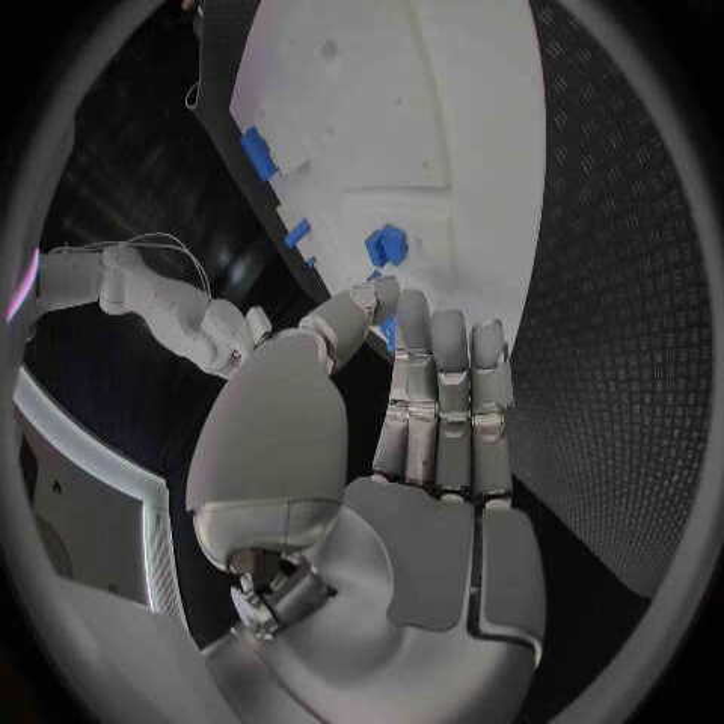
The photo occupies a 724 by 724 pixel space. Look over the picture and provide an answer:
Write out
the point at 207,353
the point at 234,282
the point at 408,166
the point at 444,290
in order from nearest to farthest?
the point at 408,166 → the point at 444,290 → the point at 207,353 → the point at 234,282

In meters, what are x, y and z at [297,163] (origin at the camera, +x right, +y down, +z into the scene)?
(-0.067, -0.163, 0.163)

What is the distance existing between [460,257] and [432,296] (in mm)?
48

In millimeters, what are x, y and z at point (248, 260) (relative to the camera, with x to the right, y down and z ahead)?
(-398, -283, 600)

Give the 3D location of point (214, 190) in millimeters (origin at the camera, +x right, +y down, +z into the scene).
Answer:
(-432, -400, 412)

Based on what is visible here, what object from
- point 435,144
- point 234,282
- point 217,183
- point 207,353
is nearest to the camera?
point 435,144

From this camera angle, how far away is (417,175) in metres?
0.096

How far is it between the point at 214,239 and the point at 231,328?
0.428m

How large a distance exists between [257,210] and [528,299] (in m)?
0.629

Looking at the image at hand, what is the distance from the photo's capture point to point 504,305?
0.382 feet

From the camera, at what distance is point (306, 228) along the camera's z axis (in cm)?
24.0

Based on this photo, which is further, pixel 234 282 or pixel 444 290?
pixel 234 282

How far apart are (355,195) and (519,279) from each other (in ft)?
0.461

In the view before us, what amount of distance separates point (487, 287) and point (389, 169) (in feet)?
0.293

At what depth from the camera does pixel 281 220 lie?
36.8 cm

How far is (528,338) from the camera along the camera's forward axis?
11.7 cm

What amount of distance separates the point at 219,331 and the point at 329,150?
0.257 meters

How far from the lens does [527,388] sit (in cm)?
14.4

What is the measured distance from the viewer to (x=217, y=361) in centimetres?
27.9

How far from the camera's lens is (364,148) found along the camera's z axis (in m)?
0.107

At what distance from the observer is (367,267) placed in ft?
0.742

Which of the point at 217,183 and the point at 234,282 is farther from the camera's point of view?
the point at 234,282

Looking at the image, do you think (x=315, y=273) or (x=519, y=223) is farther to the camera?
(x=315, y=273)
